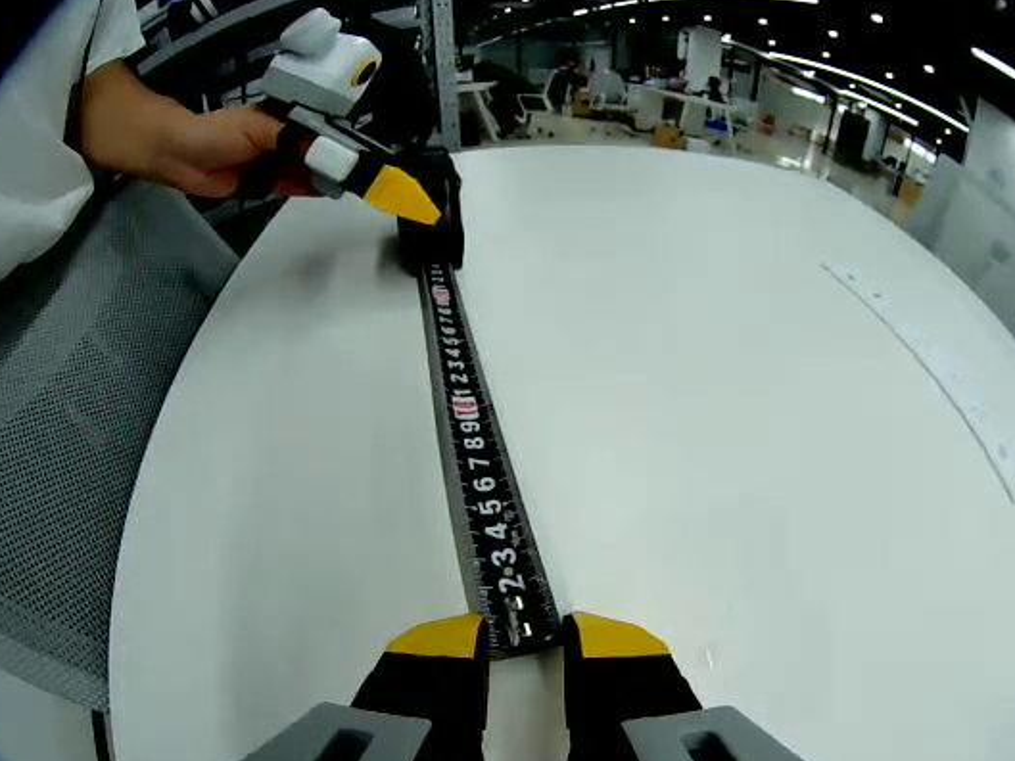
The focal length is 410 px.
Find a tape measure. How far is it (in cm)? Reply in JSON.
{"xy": [499, 558], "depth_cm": 13.1}
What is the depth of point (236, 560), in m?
0.134
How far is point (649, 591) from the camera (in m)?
0.131
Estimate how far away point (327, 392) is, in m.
0.195
